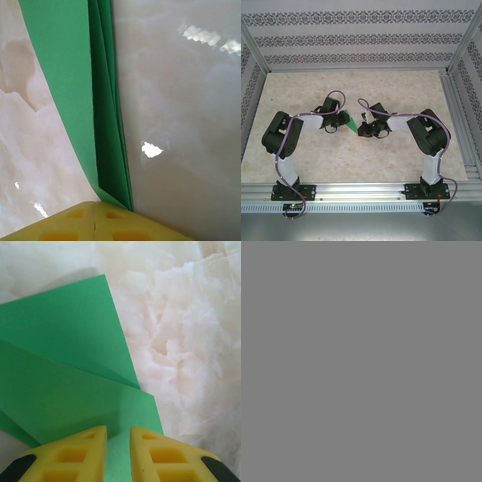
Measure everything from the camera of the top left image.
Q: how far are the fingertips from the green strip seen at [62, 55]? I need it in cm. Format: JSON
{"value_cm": 5.8}
